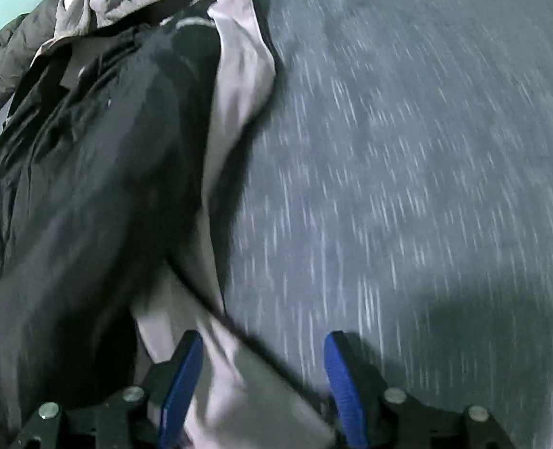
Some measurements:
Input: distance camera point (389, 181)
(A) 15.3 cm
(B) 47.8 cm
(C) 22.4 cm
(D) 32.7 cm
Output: (A)
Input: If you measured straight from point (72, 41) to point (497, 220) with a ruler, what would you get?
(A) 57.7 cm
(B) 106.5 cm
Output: (A)
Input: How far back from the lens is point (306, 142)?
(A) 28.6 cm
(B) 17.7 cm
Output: (B)
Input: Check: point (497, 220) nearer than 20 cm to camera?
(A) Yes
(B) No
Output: (A)
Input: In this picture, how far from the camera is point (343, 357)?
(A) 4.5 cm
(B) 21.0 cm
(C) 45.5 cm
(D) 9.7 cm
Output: (D)
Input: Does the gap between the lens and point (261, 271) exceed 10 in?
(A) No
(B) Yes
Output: (A)
